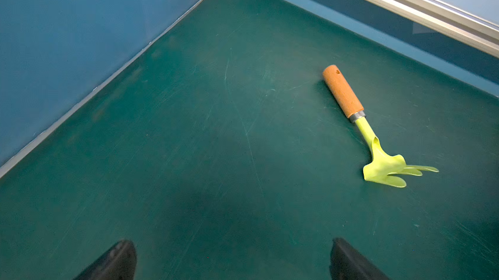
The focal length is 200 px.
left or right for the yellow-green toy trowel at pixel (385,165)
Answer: Right, judging by the image.
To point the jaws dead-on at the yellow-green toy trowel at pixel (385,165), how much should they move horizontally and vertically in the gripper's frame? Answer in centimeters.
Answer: The gripper should go 18 centimeters to the right and 5 centimeters down.
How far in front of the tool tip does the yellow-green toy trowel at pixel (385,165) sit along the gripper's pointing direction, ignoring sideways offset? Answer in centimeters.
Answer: 12 centimeters ahead.
